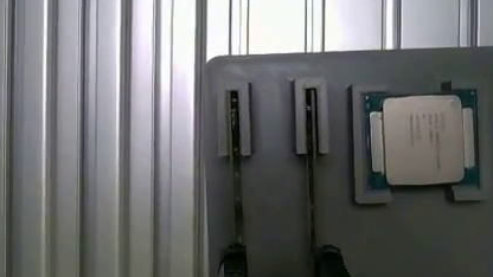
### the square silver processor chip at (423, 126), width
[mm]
About 38 millimetres.

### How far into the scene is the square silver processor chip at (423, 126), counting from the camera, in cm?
That's 21.9 centimetres.

